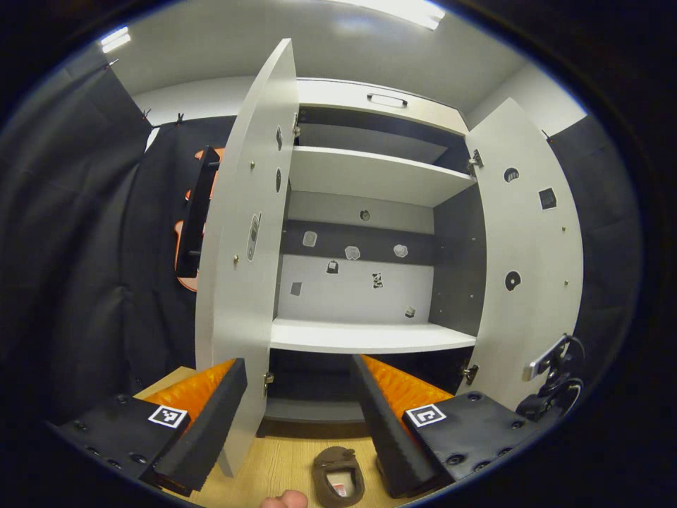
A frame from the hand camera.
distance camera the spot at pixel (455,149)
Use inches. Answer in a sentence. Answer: Measured from the camera, the spot at pixel (455,149) is 23.0 inches away.
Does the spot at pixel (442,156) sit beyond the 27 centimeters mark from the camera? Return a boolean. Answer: True
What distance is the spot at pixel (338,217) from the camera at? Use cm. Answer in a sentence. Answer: Seen from the camera, the spot at pixel (338,217) lies at a depth of 77.7 centimeters.
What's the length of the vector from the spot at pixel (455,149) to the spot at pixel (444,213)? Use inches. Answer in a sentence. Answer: The 3D distance between the spot at pixel (455,149) and the spot at pixel (444,213) comes to 9.9 inches.
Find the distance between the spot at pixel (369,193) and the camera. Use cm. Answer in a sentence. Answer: The depth of the spot at pixel (369,193) is 74.9 centimeters.
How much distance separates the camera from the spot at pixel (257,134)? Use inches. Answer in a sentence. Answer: The depth of the spot at pixel (257,134) is 7.4 inches.
